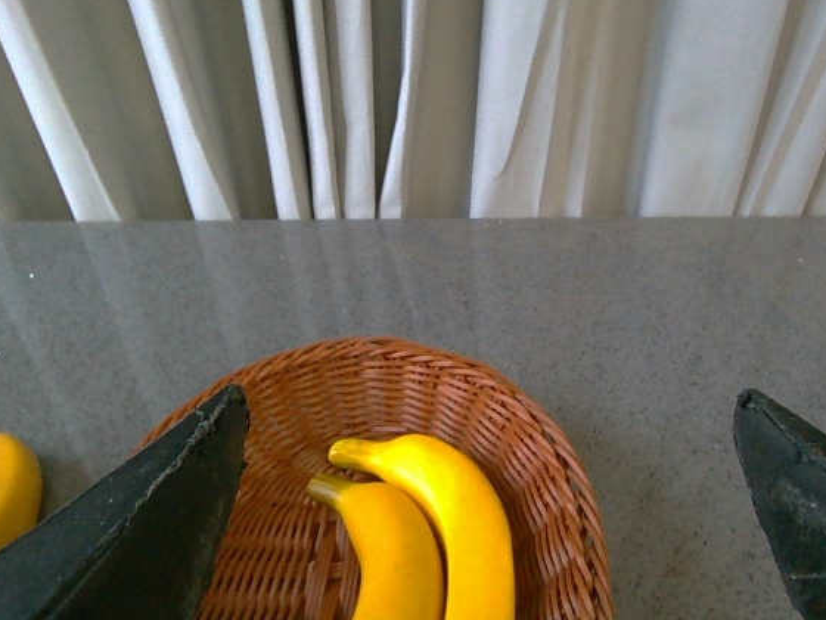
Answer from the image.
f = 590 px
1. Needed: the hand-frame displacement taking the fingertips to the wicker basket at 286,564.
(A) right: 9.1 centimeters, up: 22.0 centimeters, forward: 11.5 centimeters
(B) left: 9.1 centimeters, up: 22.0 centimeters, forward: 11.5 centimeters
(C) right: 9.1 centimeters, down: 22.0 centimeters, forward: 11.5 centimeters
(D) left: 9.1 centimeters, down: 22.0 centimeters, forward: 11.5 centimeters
(D) left: 9.1 centimeters, down: 22.0 centimeters, forward: 11.5 centimeters
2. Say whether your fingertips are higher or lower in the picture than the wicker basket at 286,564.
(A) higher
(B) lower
(A) higher
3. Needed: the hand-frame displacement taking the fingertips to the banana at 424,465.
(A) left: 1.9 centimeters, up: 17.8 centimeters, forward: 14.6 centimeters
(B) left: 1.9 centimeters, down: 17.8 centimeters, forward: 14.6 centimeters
(B) left: 1.9 centimeters, down: 17.8 centimeters, forward: 14.6 centimeters
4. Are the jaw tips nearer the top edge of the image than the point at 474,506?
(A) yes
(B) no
(A) yes
